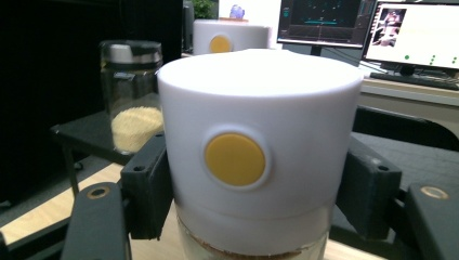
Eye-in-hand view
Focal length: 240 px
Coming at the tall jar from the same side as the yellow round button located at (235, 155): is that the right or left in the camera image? right
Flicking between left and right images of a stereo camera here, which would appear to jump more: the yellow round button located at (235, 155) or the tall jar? the yellow round button
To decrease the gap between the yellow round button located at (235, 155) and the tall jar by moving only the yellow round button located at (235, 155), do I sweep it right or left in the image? left
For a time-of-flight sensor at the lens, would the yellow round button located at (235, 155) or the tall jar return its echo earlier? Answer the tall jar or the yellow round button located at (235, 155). the yellow round button
